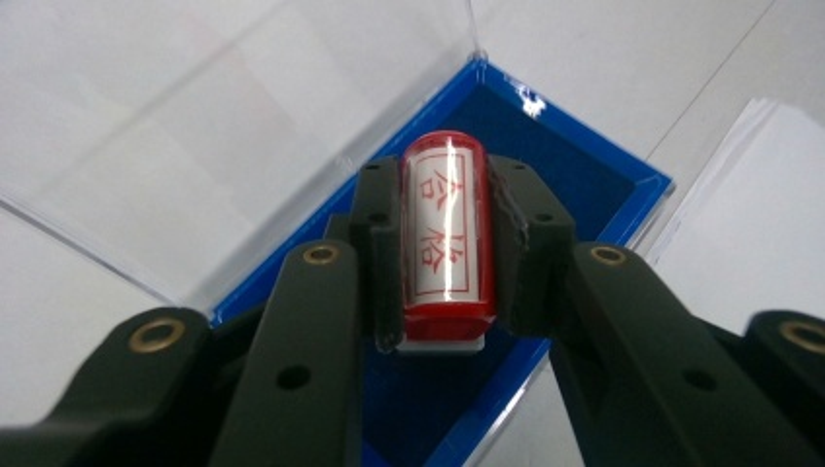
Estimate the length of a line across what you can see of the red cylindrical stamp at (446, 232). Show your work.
Actual size ~ 5.2 cm
Opposite edges: (445, 131), (449, 339)
Size in the image = sqrt((449 - 445)**2 + (339 - 131)**2) = 208 px
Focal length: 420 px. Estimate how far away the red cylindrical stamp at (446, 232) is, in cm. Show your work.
Distance = focal length * actual size / size in the image = 420 * 5.2 / 208 = 10.5 cm
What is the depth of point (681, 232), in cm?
14.9
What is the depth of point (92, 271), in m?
0.150
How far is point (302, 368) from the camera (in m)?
0.055
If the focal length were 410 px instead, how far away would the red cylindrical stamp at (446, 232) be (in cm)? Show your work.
Distance = focal length * actual size / size in the image = 410 * 5.2 / 208 = 10.2 cm
